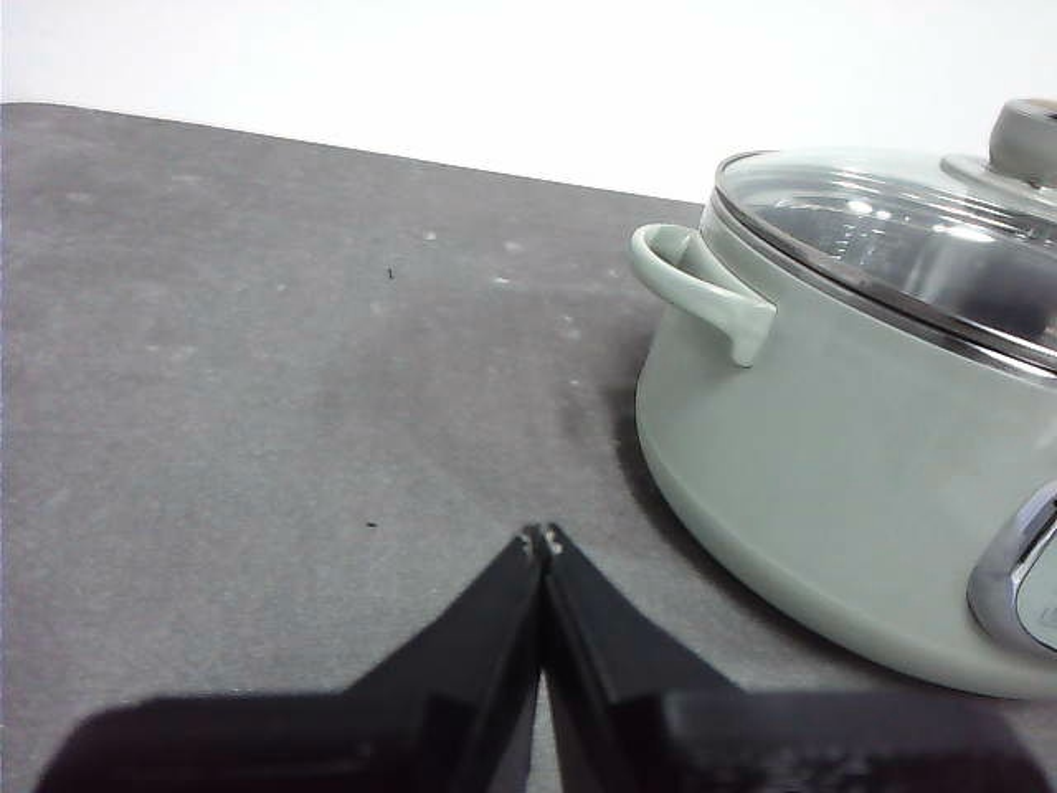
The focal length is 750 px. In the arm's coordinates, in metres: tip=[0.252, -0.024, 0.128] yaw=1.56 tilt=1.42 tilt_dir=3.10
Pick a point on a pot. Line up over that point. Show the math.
Pot: pixel (844, 446)
Going straight down, the gripper lands: below the picture
Error right in the picture: about 0.107 m
Error up in the picture: about 0.104 m
Picture right, in the arm's axes = (cos(yaw), sin(yaw)) = (cos(1.56), sin(1.56)) = (0.011, 1.000)
Picture up, in the arm's axes = (-sin(yaw), cos(yaw)) = (-1.000, 0.011)
Move = error right * picture right + error up * picture up = 0.107 * (0.011, 1.000) + 0.104 * (-1.000, 0.011) = (-0.103, 0.108) m
Target = tip + move = (0.252, -0.024) + (-0.103, 0.108) = (0.149, 0.084) m
Length of the move = sqrt((-0.103)^2 + 0.108^2) = 0.149 m
Lined up already (within 0.02 m)? 0.149 >= 0.02, so no
